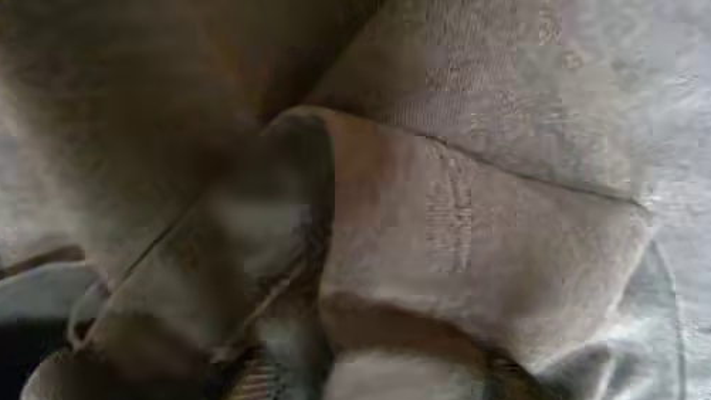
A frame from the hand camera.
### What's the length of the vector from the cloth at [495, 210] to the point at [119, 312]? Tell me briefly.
Around 3.0 in.

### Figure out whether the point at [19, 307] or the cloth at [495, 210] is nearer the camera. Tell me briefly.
The cloth at [495, 210] is in front.

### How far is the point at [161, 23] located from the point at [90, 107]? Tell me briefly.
~0.8 in

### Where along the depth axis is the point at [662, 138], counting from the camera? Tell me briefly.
Its depth is about 3.9 in.

